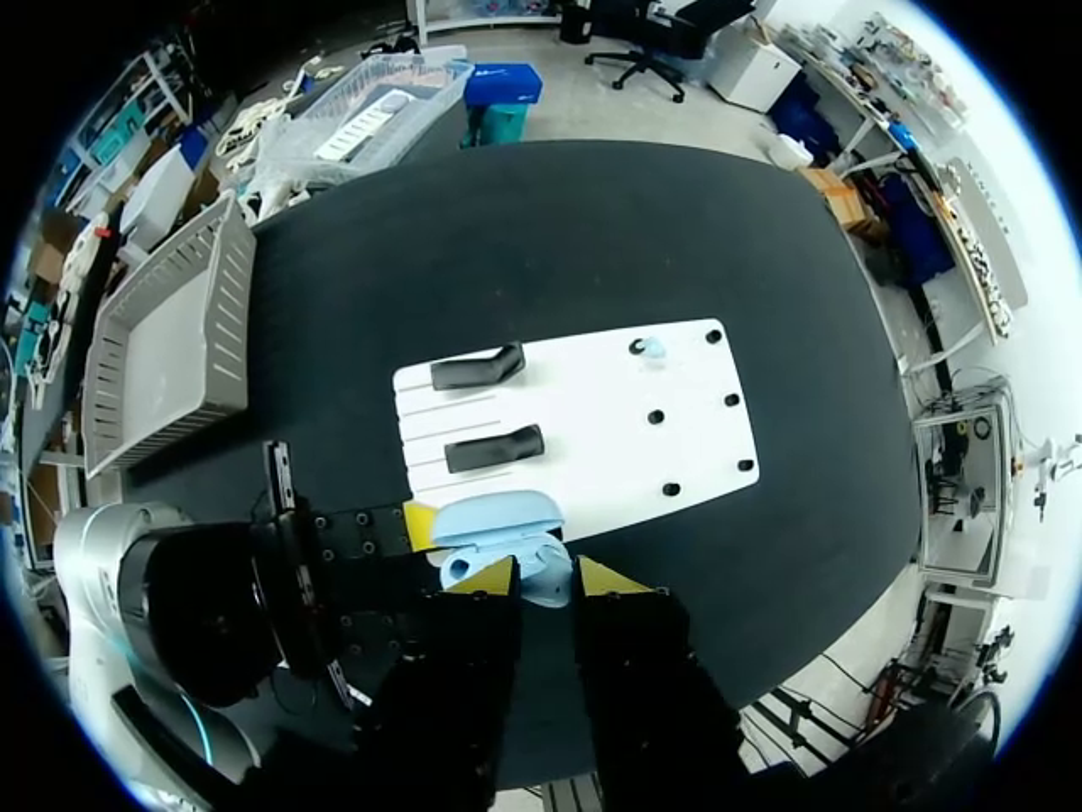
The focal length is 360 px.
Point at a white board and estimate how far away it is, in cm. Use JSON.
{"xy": [592, 393], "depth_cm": 28.1}
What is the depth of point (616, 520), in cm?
27.1
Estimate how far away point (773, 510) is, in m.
0.296
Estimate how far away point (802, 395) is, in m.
0.317
